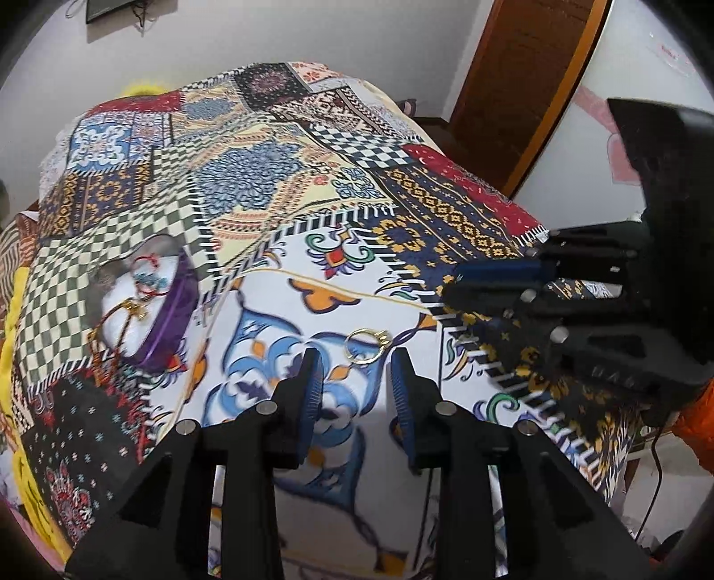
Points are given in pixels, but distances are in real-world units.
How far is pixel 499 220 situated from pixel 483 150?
1.799 meters

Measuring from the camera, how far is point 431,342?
148mm

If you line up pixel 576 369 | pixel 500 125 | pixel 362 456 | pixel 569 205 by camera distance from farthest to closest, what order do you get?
pixel 500 125 → pixel 569 205 → pixel 362 456 → pixel 576 369

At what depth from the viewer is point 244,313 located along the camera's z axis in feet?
0.495

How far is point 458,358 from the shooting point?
142 mm

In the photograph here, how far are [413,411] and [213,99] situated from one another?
0.714 meters

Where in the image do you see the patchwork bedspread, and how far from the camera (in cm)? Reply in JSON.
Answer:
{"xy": [277, 187], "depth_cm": 23.6}

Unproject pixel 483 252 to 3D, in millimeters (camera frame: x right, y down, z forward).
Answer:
(110, -31, 221)

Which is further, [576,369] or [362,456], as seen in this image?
[362,456]

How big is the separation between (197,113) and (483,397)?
666mm

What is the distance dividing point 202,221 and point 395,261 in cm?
17.6

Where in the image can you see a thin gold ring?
(367,346)

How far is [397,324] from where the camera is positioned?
0.506ft

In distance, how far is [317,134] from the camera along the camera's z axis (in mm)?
346

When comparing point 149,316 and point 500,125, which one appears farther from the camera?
point 500,125

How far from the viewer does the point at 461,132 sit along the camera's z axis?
1.750 m

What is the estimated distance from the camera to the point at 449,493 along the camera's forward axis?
47mm

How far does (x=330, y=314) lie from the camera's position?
15.4 cm

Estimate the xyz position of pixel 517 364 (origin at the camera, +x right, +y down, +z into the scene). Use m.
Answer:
(0.092, 0.045, 0.135)
